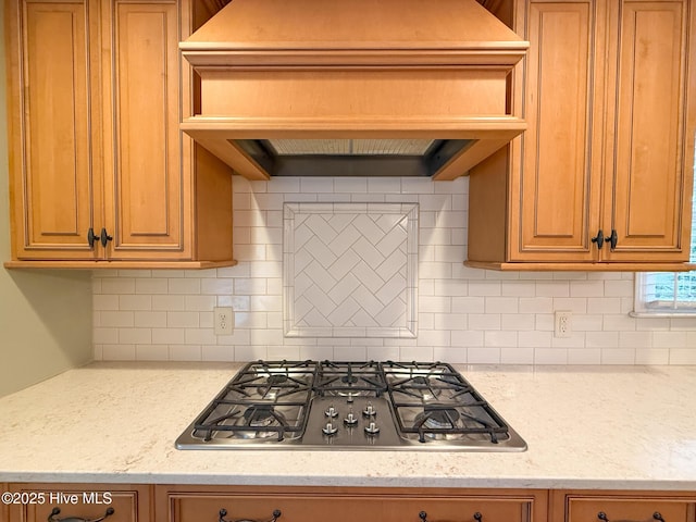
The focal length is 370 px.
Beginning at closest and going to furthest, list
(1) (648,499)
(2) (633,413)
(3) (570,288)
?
1. (1) (648,499)
2. (2) (633,413)
3. (3) (570,288)

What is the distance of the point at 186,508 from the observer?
90 centimetres

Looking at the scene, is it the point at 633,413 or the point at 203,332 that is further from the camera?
the point at 203,332

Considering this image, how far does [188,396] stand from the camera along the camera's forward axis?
128 cm

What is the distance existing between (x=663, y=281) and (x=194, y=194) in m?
1.97

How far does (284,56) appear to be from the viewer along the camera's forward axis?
99cm

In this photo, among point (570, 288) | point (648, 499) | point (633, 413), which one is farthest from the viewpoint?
point (570, 288)

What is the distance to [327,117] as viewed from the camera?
3.33 feet

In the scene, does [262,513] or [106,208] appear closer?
[262,513]

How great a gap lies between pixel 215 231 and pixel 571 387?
1.47 metres

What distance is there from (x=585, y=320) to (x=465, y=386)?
706 mm

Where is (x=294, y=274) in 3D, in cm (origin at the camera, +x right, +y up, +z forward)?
(-24, -6, 164)

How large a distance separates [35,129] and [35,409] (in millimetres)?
911

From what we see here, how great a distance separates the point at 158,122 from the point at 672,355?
2.27 metres

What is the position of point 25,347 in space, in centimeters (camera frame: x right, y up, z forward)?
(-116, -31, 133)

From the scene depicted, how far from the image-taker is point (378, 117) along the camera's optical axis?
39.8 inches

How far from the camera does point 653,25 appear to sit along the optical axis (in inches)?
47.9

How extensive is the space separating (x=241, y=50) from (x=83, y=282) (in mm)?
1223

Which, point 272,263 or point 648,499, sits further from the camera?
point 272,263

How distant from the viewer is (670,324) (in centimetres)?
162

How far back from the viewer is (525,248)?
1.25 m

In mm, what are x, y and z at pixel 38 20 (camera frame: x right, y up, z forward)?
(-1020, 794, 1215)

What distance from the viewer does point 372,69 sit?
39.9 inches
